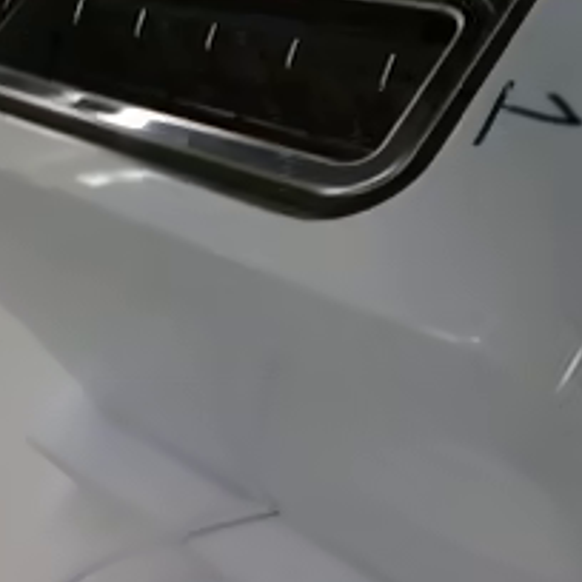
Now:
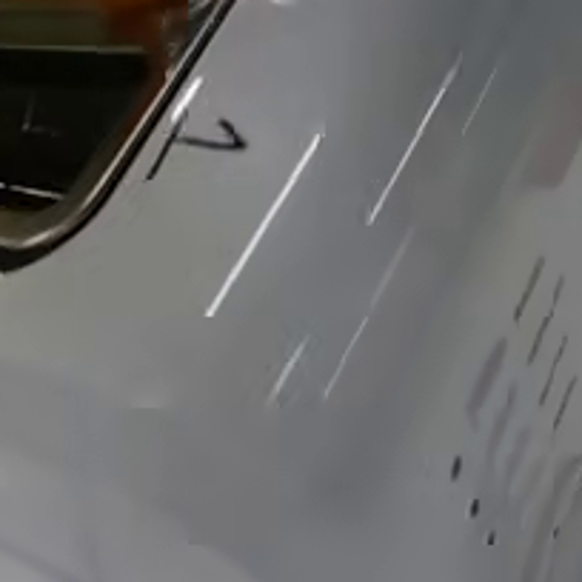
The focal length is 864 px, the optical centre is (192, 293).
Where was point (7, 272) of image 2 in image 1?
[319, 218]
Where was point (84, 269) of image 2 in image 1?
[412, 226]
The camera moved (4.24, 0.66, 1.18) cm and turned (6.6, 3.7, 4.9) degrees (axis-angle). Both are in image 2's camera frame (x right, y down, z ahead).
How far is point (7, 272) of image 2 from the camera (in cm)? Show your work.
Match in image 1: (319, 218)
Lens distortion: small
With the camera's turn undone = (319, 218) rotated by (-6.6, -3.7, -4.9) degrees = (260, 310)
Disparity in x = 260 − 7 = 253 px
Pixels from centre = 260 − 192 = 68 px
Depth = (focal length × move right − pixels from centre × move ahead) ÷ disparity = (864 × 4.24 − 68 × 1.18) ÷ 253 = (3663.36 − 80.24) ÷ 253 = 3583.12 ÷ 253 = 14.2 cm
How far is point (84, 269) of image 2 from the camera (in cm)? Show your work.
Match in image 1: (412, 226)
Lens distortion: small
With the camera's turn undone = (412, 226) rotated by (-6.6, -3.7, -4.9) degrees = (351, 310)
Disparity in x = 351 − 84 = 267 px
Pixels from centre = 351 − 192 = 159 px
Depth = (focal length × move right − pixels from centre × move ahead) ÷ disparity = (864 × 4.24 − 159 × 1.18) ÷ 267 = (3663.36 − 187.62) ÷ 267 = 3475.74 ÷ 267 = 13.0 cm
